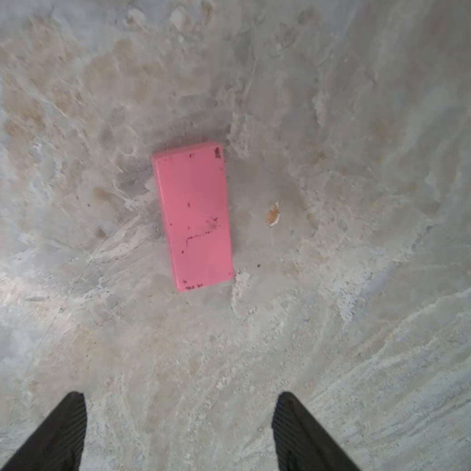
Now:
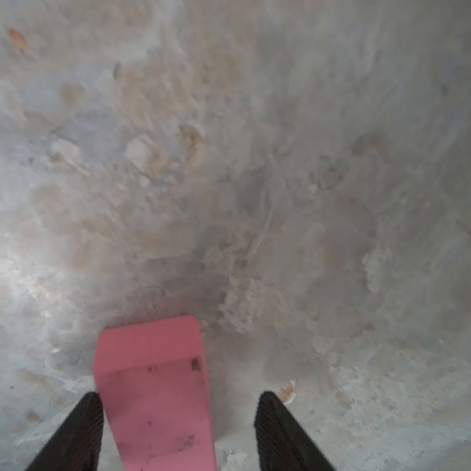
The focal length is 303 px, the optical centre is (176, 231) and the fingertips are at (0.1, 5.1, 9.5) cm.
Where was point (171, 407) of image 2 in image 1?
[203, 190]
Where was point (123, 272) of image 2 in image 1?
[167, 106]
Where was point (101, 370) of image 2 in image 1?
[159, 158]
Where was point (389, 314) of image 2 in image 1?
[333, 145]
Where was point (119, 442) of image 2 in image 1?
[168, 223]
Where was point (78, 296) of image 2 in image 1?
[138, 124]
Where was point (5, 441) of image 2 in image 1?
[79, 259]
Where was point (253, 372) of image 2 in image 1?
[250, 193]
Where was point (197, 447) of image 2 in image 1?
[219, 230]
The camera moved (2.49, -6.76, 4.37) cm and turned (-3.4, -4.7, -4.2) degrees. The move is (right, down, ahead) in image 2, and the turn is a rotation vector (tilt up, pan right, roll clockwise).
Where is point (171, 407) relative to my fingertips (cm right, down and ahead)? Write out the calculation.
Same point in image 1: (203, 190)
Lens distortion: small
Corrected for the turn = (203, 190) rotated by (3.4, 4.7, 4.2) degrees = (232, 174)
Parallax in y = 174 - 407 = -233 px
Pixels from centre = 174 - 231 = -57 px
Depth = (focal length * move down - pixels from centre * move ahead) / parallax = (303 * (-6.76) - (-57) * 4.37) / (-233) = (-2048.28 - (-249.09)) / (-233) = -1799.19 / (-233) = 7.7 cm
Right of the camera ≈ -0.1 cm
Down from the camera ≈ 4.2 cm
Offset = (right, down, depth) - fingertips = (-0.1, 4.2, 7.7) - (0.1, 5.1, 9.5) = (-0.2, -0.9, -1.8) cm
Would the fingertips close on that exact spot? maybe
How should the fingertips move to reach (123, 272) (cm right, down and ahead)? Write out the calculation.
Same point in image 1: (167, 106)
Lens distortion: small, but non-square pixels can throw off triangulation
Depth by eye ≈ 8.3 cm
Right of the camera = (x - centre x) * depth / focal length = (123 - 176) * 8.3 / 303 = -1.5 cm
Down from the camera = (y - centre y) * depth / focal length = (272 - 231) * 8.3 / 303 = 1.1 cm
Offset = (right, down, depth) - fingertips = (-1.5, 1.1, 8.3) - (0.1, 5.1, 9.5) = (-1.6, -4.0, -1.2) cm
Would the fingertips close on that exact spot? no
